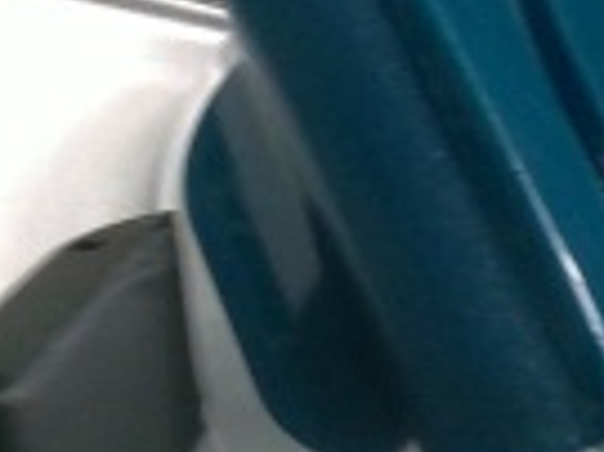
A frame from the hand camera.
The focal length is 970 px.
[request] How much is the distance from the surface at x=485, y=2 to the surface at x=91, y=306 in millimeters? Return JSON.
[reply] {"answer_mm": 58}
[request] How far away from the viewer does the surface at x=46, y=319 sit in millimeters? Return JSON.
[reply] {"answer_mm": 95}
[request] Would you say the surface at x=485, y=2 is behind the surface at x=494, y=234, depth-wise, from the camera's view? Return JSON.
[reply] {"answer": true}
[request] i need the depth for the surface at x=472, y=217
In millimeters, please. Return JSON.
[reply] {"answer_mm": 94}
[request] Tell me how far into the scene the surface at x=91, y=306 sits, measured from the camera. In millimeters, please. Return JSON.
[reply] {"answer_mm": 98}
[request] Is the surface at x=592, y=373 nearer than 50 mm to the camera or not? Return JSON.
[reply] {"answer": false}
[request] Estimate how far from the lens the surface at x=382, y=51 is. In millimeters, please. Return JSON.
[reply] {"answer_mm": 99}
